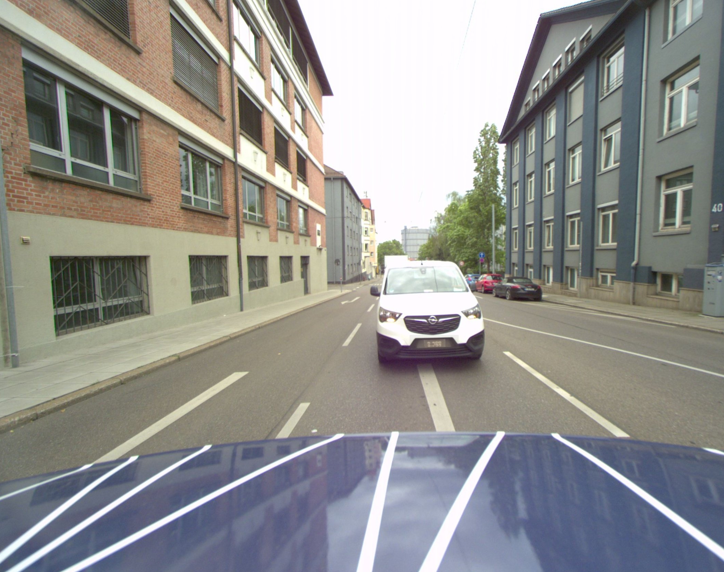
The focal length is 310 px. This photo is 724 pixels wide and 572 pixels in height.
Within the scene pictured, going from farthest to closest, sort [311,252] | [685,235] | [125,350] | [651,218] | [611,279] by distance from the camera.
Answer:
[311,252] > [611,279] > [651,218] > [685,235] > [125,350]

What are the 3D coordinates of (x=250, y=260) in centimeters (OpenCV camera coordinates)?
(-491, -118, 1468)

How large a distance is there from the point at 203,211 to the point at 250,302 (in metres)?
4.29

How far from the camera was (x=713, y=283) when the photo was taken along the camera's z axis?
8.46 m

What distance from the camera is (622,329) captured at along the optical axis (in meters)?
8.46

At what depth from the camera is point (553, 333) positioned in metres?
7.92

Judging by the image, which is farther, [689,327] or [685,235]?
[685,235]

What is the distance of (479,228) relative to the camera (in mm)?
38206

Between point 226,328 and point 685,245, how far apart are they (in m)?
16.0

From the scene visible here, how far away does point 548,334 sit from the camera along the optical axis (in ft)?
25.5

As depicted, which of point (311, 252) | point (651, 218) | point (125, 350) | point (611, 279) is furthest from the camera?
point (311, 252)

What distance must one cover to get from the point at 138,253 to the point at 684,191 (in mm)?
17802

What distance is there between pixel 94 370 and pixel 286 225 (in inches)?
557

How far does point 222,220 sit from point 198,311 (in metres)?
3.52

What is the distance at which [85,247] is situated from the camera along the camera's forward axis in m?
7.18

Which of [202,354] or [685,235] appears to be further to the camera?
[685,235]

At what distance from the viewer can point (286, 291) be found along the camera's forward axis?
1893cm

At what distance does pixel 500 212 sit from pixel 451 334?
126ft

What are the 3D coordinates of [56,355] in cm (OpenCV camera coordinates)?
(-572, 131, 668)

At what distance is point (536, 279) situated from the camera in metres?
21.8

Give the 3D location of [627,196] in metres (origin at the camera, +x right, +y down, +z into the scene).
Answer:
(11.83, -3.96, 12.52)

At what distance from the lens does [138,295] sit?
349 inches

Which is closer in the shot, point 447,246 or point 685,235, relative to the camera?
point 685,235
